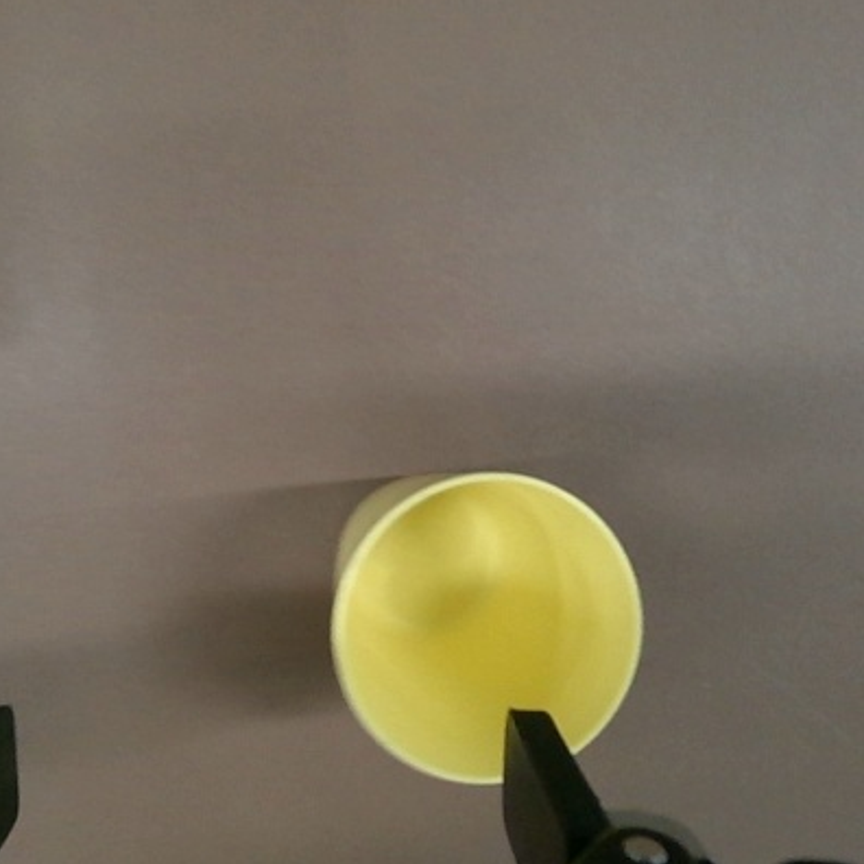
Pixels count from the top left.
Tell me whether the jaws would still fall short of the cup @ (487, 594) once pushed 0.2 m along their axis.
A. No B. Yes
A.
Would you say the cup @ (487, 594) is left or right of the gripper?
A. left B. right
B.
